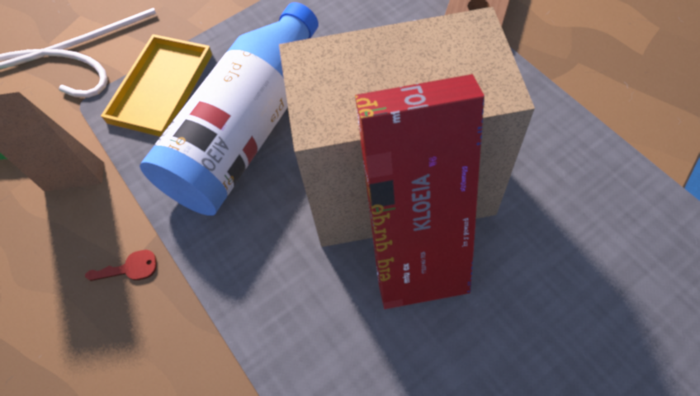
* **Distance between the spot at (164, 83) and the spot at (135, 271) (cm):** 17
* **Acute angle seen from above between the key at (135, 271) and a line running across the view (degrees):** 11
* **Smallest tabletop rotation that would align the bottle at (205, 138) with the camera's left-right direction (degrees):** 63
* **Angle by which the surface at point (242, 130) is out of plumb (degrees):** 35
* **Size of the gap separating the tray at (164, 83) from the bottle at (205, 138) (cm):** 3
